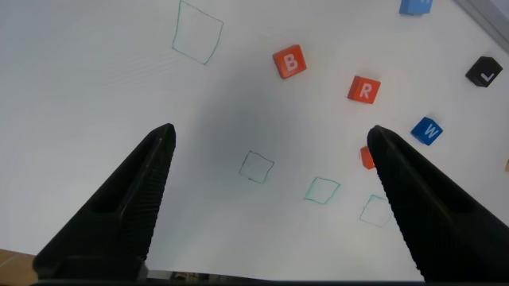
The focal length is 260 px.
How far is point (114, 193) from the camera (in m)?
0.083
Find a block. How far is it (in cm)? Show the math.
Location: (289, 58)
Edge pixels: (277, 66), (303, 56)
Span in pixels = sqrt((303 - 277)^2 + (66 - 56)^2) = 28 px
Actual span: about 3.1 cm
Distance = focal length * actual span / span in pixels = 260 * 3.1 / 28 = 28.8 cm
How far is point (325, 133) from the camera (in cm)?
35.1
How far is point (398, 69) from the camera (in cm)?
33.5
